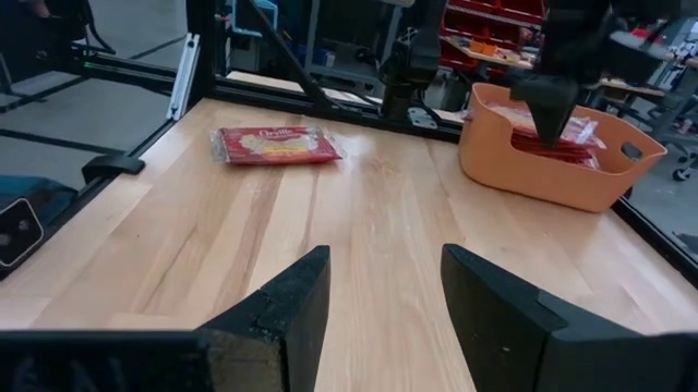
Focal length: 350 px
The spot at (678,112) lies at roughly 2844 millimeters from the camera.
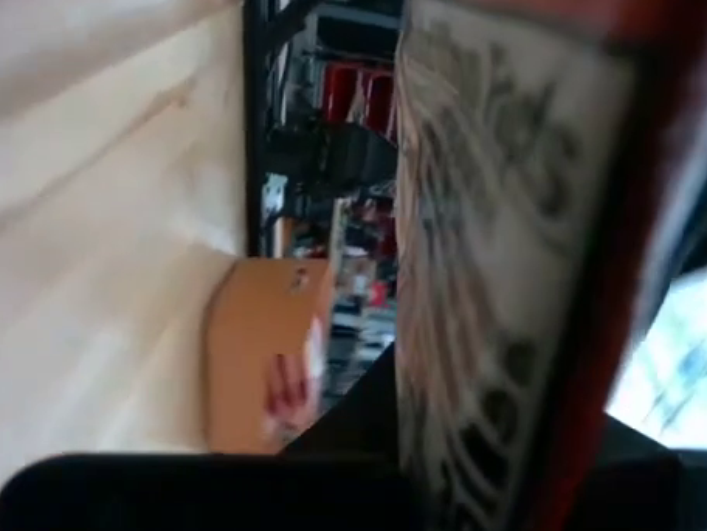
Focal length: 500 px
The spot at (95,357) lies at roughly 348 millimeters from the camera.
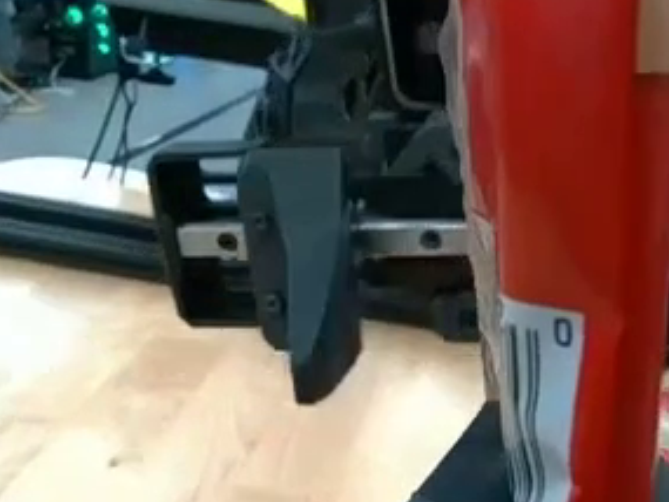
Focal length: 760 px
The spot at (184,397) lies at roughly 437 millimeters from the camera.
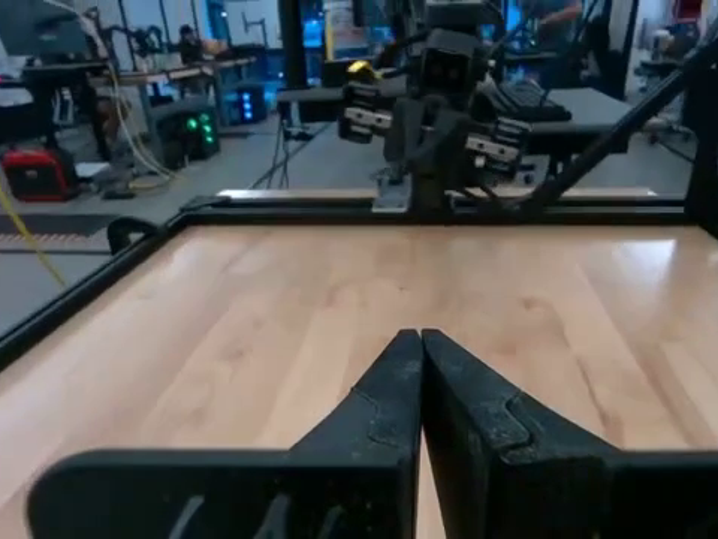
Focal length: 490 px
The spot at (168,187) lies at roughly 4156 millimeters from the camera.
